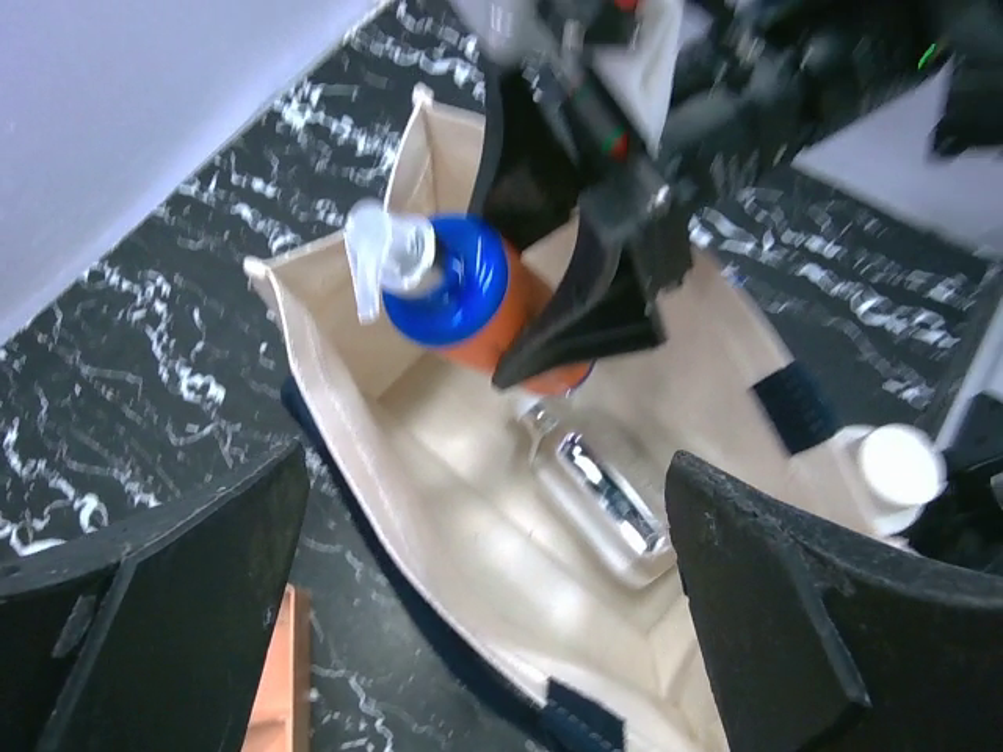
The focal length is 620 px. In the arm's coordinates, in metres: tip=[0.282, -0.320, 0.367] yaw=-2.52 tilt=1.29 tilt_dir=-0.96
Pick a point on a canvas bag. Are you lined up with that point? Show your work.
Canvas bag: pixel (416, 430)
Going straight down, the gripper lands at: (473, 592)
Gap right in the picture ≈ -0.051 m
Gap up in the picture ≈ 0.129 m
Picture right, in the arm's axes = (cos(yaw), sin(yaw)) = (cos(-2.52), sin(-2.52)) = (-0.813, -0.582)
Picture up, in the arm's axes = (-sin(yaw), cos(yaw)) = (0.582, -0.813)
Move = gap right × picture right + gap up × picture up = -0.051 × (-0.813, -0.582) + 0.129 × (0.582, -0.813) = (0.117, -0.075) m
New position = tip + move = (0.282, -0.320) + (0.117, -0.075) = (0.399, -0.395) m
Length of the move = √(0.117² + (-0.075)²) = 0.139 m
Lined up (within 0.02 m)? 0.139 ≥ 0.02, so no
